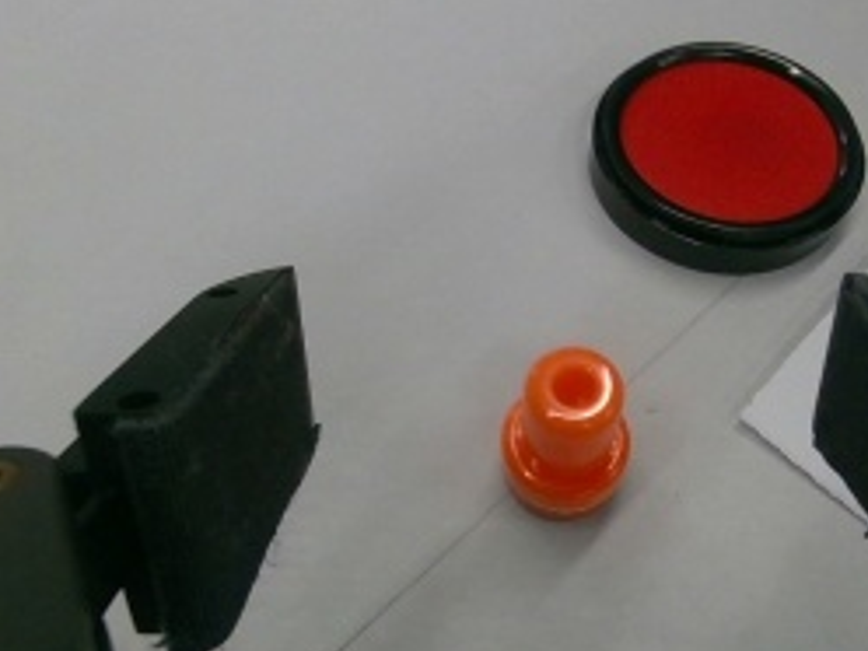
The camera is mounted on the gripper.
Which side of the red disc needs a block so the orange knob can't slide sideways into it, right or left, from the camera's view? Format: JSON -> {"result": "left"}
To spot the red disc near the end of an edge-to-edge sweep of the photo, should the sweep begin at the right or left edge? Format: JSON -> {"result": "left"}
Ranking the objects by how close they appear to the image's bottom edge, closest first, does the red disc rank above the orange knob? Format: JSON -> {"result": "no"}
